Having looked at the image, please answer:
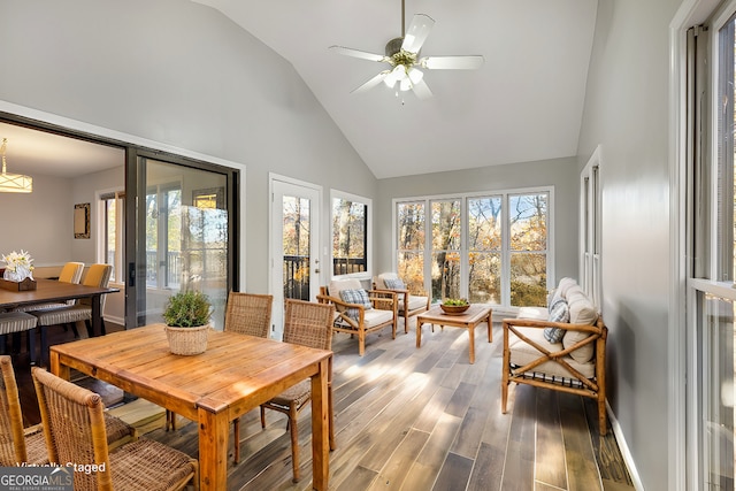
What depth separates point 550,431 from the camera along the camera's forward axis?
2.35 meters

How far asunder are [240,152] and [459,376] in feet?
10.9

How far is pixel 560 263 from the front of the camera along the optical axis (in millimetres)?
5387

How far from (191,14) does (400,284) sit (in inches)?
173

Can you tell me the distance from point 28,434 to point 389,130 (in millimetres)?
5243

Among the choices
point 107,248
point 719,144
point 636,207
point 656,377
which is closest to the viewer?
point 719,144

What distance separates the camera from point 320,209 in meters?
5.28

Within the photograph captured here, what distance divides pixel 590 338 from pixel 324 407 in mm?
1879

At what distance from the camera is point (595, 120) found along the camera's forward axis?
3445 mm

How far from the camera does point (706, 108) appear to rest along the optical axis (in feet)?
4.22

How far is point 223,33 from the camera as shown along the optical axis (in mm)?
3654

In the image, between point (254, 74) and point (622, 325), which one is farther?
point (254, 74)

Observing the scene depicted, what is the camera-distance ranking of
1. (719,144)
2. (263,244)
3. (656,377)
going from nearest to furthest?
(719,144)
(656,377)
(263,244)

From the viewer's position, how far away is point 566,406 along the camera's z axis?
273 cm

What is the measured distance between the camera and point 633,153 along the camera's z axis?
6.63 ft

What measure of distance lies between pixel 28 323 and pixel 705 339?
17.0 feet

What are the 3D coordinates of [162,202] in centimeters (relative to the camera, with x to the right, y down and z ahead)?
(-191, -40, 321)

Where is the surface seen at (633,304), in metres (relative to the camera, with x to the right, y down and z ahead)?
(1.58, 0.35, 2.05)

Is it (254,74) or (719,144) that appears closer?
(719,144)

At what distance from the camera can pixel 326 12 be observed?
12.2 feet

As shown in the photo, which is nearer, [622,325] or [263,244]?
[622,325]

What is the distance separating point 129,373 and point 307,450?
1.14 metres

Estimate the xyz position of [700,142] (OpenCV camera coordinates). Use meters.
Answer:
(1.26, -0.39, 1.31)
